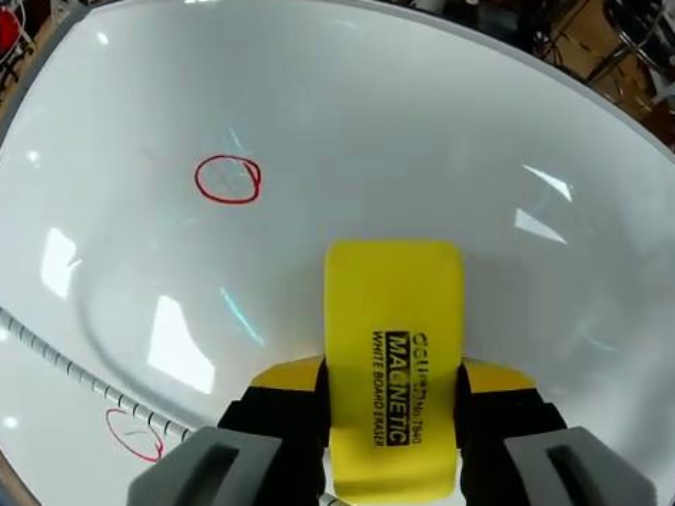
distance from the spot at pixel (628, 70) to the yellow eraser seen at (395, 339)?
205.2 cm
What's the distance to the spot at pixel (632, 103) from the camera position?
83.1 cm
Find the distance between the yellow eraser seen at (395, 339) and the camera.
9.5 cm
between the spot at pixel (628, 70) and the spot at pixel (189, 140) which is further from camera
the spot at pixel (628, 70)
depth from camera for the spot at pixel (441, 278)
9.6 cm
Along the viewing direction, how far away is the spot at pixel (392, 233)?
13.4 cm
